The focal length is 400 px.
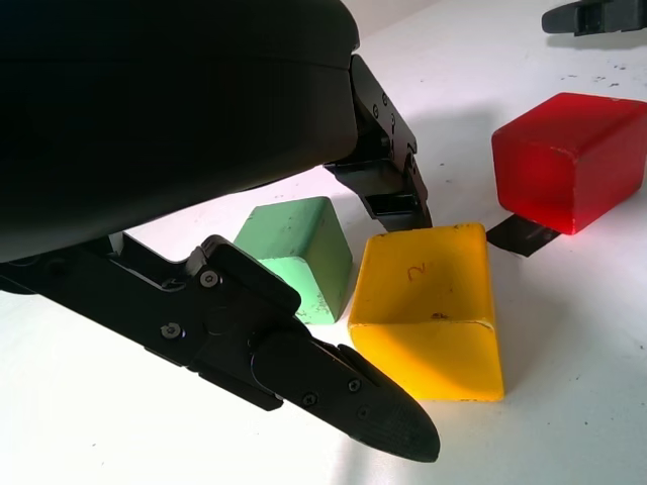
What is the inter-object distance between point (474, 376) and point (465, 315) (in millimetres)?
32

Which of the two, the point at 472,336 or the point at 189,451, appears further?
the point at 189,451

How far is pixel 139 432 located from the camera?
0.659ft

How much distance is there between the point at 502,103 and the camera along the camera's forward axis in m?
0.31

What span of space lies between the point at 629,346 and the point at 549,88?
226 millimetres

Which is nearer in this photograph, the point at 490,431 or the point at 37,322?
the point at 490,431

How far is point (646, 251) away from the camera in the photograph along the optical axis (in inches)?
7.04

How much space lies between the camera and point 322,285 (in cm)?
18.7

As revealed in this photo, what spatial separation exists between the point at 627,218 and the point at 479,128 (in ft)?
0.42

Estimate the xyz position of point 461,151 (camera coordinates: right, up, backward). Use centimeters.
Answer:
(9.9, 6.4, -28.2)

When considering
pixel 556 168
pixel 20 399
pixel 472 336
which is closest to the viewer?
pixel 472 336

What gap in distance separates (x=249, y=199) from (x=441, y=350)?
23.0 centimetres

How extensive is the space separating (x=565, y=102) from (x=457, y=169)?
0.08m

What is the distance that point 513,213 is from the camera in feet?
0.73

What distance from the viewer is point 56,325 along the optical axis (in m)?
0.30

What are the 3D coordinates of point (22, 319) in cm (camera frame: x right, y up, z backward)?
(-24.5, -6.5, -32.1)

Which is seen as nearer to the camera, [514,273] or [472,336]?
[472,336]

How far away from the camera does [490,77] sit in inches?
13.49

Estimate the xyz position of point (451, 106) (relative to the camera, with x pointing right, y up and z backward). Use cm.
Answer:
(10.7, 11.2, -33.0)

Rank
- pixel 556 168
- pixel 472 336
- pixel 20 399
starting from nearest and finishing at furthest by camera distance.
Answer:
1. pixel 472 336
2. pixel 556 168
3. pixel 20 399

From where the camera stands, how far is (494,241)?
0.21 m

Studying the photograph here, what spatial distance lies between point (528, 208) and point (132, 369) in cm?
24.3

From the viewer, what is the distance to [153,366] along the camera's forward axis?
23.2cm
